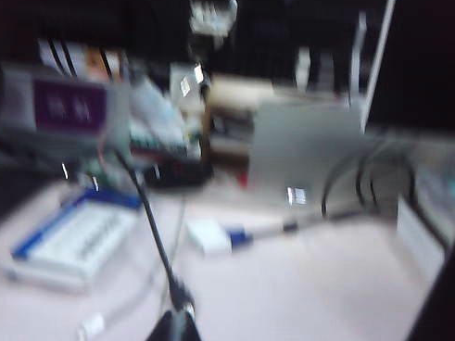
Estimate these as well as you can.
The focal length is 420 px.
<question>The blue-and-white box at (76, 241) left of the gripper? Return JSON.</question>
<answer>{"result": true}</answer>
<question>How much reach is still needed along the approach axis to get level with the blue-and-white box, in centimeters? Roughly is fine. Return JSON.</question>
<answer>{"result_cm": 31}</answer>
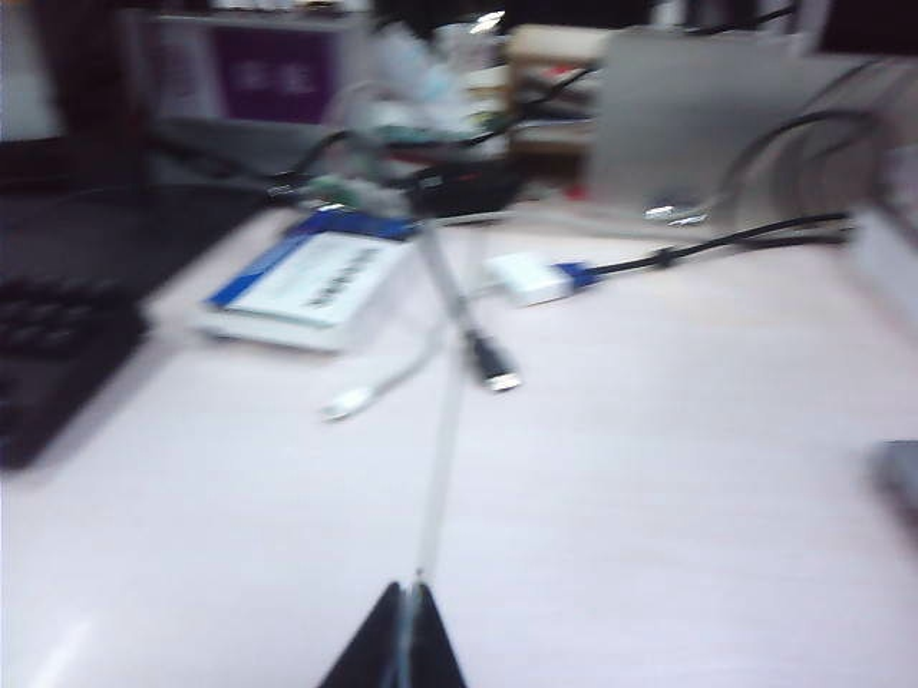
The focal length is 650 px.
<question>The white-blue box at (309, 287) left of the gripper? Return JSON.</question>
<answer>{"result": true}</answer>
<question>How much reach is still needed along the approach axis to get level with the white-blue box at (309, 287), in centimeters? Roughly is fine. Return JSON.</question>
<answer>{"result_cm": 34}</answer>
